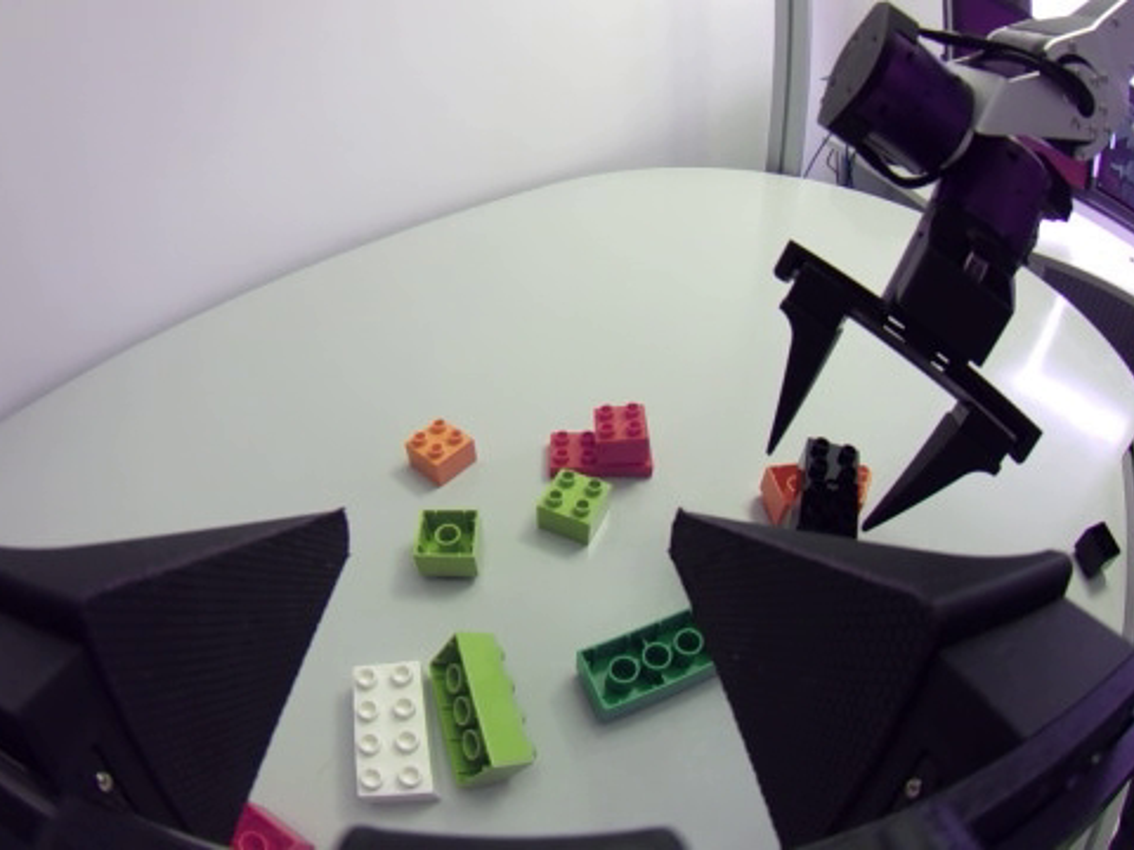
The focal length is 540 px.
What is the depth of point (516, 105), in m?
0.732
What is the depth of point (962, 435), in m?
0.172
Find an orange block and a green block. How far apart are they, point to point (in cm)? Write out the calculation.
Orange block: at (440, 447), depth ≈ 32.2 cm
Green block: at (492, 752), depth ≈ 16.4 cm
Offset across the image ≈ 10.3 cm
Depth offset = 32.2 − 16.4 = 15.8 cm
Distance = √(offset across the image² + depth offset²) = √(10.3² + 15.8²) = 18.9 cm
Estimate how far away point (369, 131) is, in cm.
61.5
